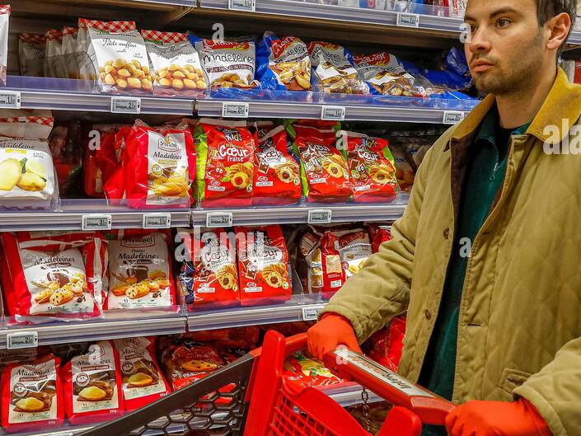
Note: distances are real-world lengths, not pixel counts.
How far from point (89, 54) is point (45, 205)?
542mm

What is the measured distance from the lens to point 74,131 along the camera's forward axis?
108 inches

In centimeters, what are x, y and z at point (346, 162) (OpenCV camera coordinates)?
(23, -23, 300)

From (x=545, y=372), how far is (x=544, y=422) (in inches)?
3.7

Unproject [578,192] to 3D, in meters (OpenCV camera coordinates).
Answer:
(0.56, -0.05, 1.45)

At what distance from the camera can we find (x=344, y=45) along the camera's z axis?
3.42 m

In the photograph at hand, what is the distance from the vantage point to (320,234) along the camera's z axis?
3.08 metres

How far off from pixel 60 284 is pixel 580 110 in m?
1.67

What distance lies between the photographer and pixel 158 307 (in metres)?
2.56

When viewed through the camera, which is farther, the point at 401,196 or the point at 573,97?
the point at 401,196

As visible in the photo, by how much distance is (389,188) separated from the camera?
3036mm

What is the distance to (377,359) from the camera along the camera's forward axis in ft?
10.2

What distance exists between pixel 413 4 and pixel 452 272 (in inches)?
62.7

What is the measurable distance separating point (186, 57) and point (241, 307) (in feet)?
3.15

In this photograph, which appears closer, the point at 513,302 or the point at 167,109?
the point at 513,302

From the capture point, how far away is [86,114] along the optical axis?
9.12ft

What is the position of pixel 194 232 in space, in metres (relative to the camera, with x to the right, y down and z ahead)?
(-0.37, 0.06, 2.69)

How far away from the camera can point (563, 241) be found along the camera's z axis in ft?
4.79

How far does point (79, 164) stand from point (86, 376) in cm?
84

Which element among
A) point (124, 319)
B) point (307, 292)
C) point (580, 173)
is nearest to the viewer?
point (580, 173)

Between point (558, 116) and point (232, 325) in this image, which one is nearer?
point (558, 116)

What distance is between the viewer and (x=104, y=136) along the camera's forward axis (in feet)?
8.73

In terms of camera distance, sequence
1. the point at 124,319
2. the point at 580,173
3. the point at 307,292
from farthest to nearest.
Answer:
the point at 307,292 → the point at 124,319 → the point at 580,173
